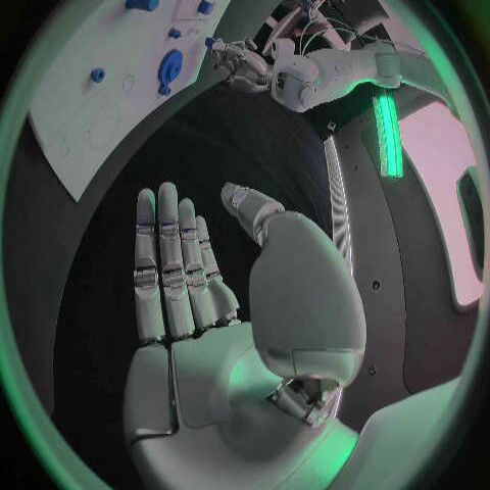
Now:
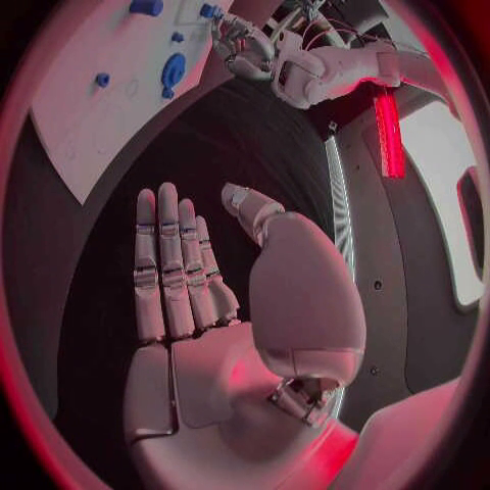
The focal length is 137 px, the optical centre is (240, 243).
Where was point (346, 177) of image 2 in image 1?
[344, 176]
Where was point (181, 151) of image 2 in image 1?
[178, 149]
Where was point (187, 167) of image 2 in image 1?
[184, 165]
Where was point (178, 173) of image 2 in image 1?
[176, 172]
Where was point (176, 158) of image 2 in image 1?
[172, 156]
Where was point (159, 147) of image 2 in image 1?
[156, 145]
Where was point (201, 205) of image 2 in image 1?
[201, 205]
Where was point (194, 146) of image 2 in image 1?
[191, 144]
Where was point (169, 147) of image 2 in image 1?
[166, 145]
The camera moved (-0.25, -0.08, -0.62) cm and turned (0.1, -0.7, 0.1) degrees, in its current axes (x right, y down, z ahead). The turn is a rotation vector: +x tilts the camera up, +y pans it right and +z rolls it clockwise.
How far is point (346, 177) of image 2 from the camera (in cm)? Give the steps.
Same point in image 1: (344, 176)
Lens distortion: too large to triangulate
Estimated depth ~ 190.2 cm
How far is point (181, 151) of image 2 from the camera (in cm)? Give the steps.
Same point in image 1: (178, 149)
Lens distortion: too large to triangulate
Estimated depth ~ 32.0 cm
